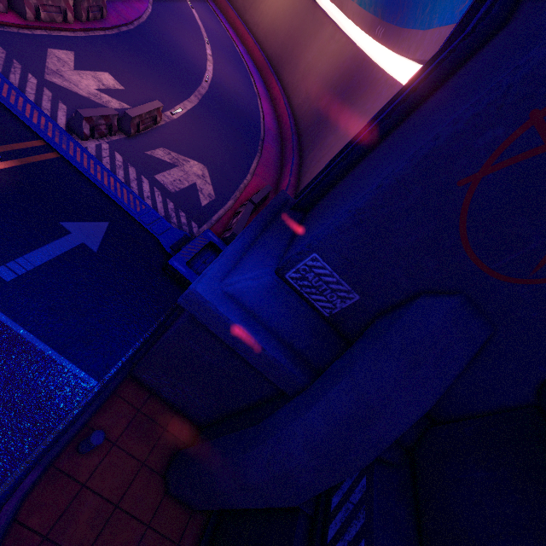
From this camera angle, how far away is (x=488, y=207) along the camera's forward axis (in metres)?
2.69

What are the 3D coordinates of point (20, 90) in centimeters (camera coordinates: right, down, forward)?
(-794, -576, 859)

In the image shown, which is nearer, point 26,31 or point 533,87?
point 533,87

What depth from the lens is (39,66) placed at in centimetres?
965

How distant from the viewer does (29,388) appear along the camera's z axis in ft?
16.8

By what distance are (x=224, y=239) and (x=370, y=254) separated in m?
7.65

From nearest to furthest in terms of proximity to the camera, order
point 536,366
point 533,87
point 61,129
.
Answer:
1. point 533,87
2. point 536,366
3. point 61,129

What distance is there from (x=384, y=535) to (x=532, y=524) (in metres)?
1.68

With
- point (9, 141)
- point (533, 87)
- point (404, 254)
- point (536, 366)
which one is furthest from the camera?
point (9, 141)

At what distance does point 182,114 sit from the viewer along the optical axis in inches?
561

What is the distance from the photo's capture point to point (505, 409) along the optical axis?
3975 mm

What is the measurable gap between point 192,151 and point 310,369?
1232cm

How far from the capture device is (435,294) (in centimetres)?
334

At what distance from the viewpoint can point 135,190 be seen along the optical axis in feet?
30.8

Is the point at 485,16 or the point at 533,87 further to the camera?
the point at 485,16

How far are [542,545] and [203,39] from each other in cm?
3201

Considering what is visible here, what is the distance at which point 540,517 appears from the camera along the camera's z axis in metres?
2.94

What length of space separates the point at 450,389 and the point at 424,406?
1.13 metres

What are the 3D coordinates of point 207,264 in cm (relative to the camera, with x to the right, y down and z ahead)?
(-225, -28, 942)

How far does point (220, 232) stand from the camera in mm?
10906

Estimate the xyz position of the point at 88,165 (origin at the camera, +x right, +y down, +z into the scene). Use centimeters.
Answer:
(-582, -340, 861)

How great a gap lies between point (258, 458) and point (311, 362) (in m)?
1.46

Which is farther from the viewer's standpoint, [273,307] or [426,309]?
[273,307]
